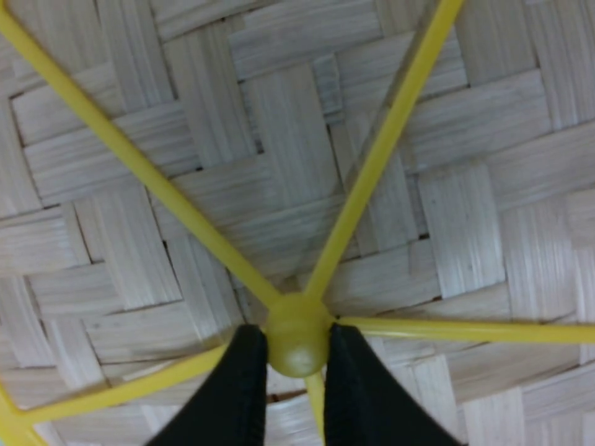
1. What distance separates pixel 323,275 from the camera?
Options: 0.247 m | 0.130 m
0.130 m
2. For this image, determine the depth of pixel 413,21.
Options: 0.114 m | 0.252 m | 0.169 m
0.114 m
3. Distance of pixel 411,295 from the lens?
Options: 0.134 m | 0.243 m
0.134 m
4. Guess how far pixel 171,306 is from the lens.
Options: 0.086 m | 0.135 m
0.135 m
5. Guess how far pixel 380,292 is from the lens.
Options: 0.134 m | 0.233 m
0.134 m
